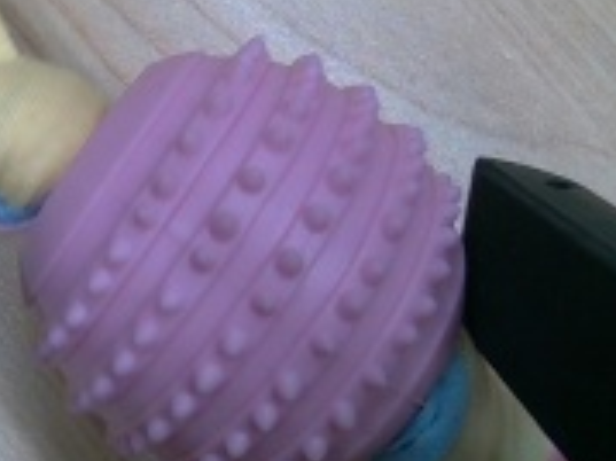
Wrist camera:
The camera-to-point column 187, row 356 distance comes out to 2.8 inches.
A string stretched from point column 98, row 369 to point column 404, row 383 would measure 1.2 inches.
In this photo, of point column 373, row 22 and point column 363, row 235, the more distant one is point column 373, row 22.
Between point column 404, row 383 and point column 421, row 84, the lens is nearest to point column 404, row 383.
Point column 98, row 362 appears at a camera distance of 2.9 inches.
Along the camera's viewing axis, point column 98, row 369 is 2.9 inches out.
